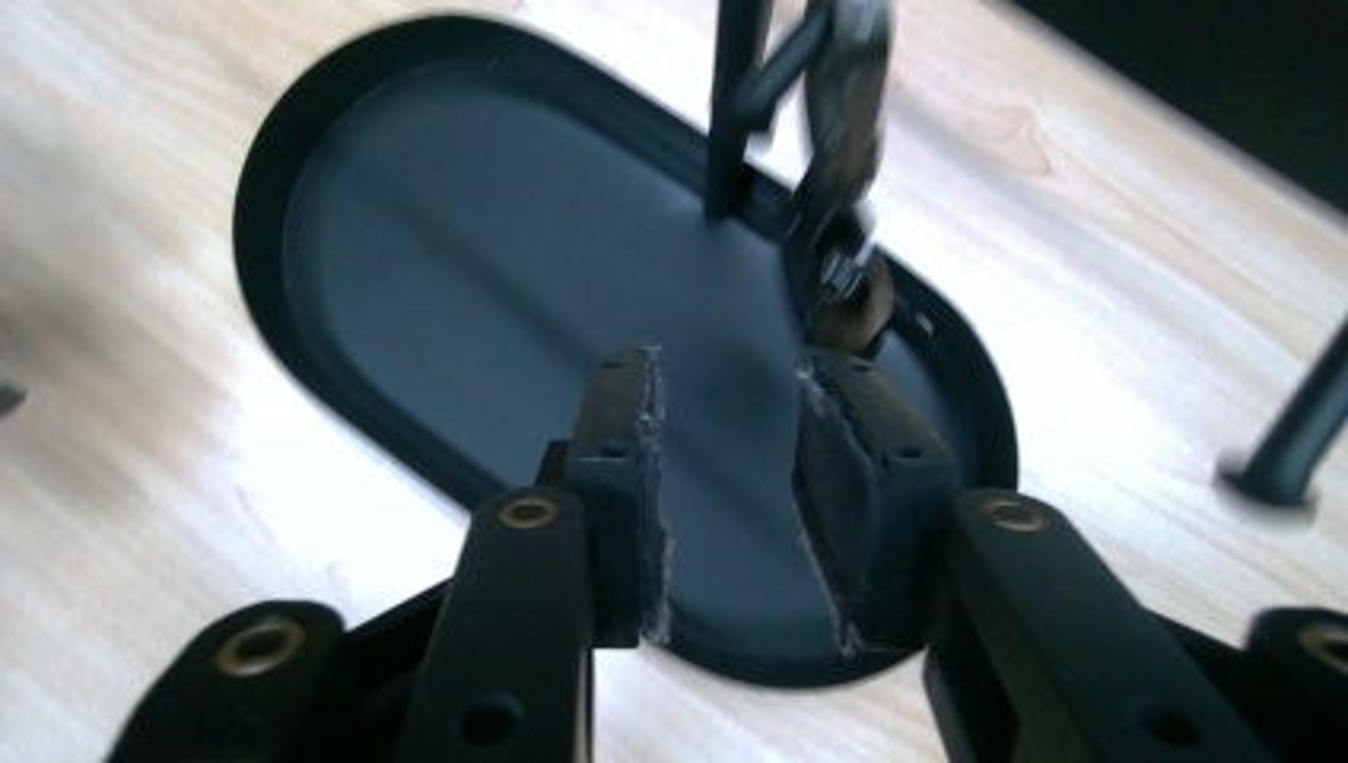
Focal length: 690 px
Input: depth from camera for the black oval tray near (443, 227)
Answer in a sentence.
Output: I'd say 0.269 metres.
